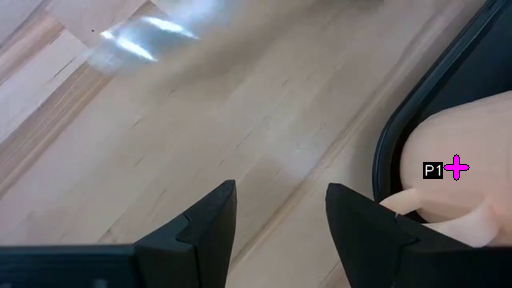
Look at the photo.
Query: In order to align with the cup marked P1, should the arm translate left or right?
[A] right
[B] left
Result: [A] right
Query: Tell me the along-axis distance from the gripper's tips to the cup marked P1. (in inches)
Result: 0.7 in
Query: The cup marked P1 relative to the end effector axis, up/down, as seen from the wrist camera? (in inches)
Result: 0.1 in up
